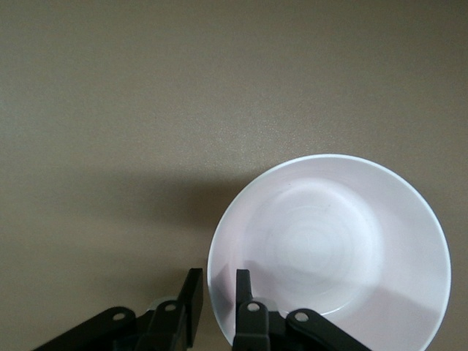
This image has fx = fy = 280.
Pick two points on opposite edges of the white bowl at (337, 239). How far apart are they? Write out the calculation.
True size ≈ 11.9 cm
Opposite edges: (211, 245), (449, 256)
Size in pixels = √((449 - 211)² + (256 - 245)²) = 238 px
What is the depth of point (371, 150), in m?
0.178
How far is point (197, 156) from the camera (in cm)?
18.0
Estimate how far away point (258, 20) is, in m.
0.178
